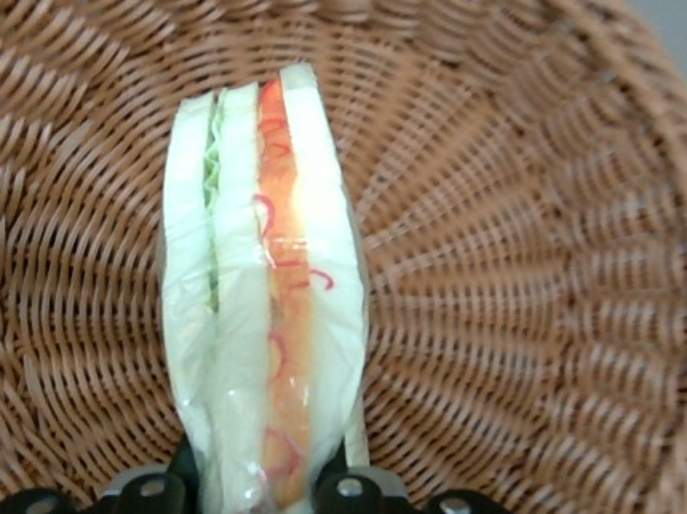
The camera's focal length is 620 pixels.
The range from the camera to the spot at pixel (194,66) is 22.7 cm.
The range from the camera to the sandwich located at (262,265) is 13.9 cm.
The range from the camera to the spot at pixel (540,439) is 24.6 cm.
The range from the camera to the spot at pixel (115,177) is 23.2 cm.
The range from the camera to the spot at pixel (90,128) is 22.8 cm.
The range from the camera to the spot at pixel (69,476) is 24.0 cm.
